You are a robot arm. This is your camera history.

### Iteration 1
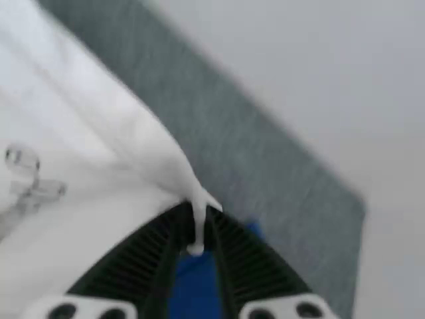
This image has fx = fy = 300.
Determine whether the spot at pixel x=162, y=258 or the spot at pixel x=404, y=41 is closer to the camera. spot at pixel x=162, y=258
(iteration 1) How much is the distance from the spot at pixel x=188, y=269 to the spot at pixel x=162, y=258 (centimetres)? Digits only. 27.3
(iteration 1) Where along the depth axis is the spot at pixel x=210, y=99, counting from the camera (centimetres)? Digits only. 45.0

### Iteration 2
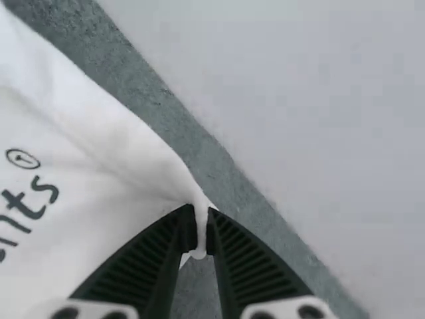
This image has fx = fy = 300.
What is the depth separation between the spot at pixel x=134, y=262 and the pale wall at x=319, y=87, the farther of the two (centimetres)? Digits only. 15.7
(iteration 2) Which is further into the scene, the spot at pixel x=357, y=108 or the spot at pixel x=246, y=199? spot at pixel x=246, y=199
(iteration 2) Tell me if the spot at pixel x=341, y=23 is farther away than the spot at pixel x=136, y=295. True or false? true
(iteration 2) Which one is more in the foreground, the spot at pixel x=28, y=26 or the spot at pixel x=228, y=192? spot at pixel x=28, y=26
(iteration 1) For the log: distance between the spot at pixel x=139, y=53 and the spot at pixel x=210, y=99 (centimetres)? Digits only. 11.7
